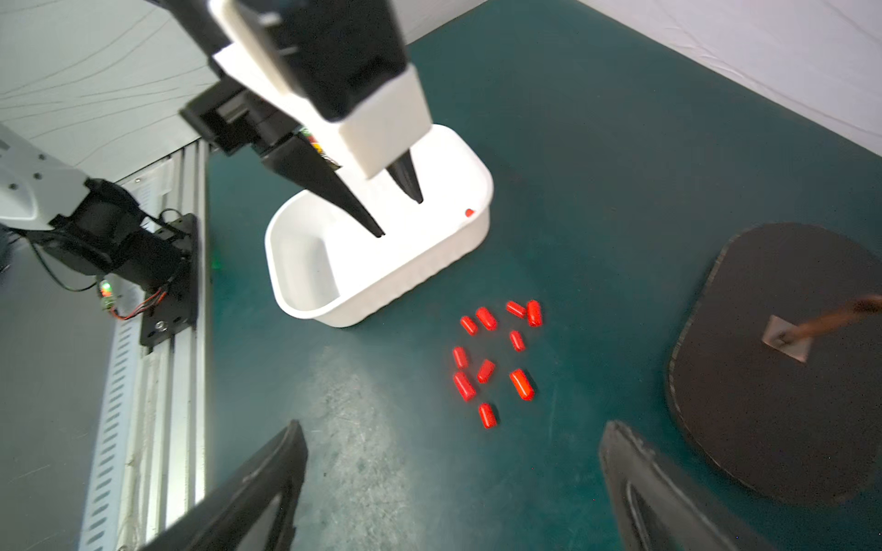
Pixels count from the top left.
the white storage box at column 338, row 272 depth from viewpoint: 397 millimetres
the white storage box side relative to gripper (left/right): left
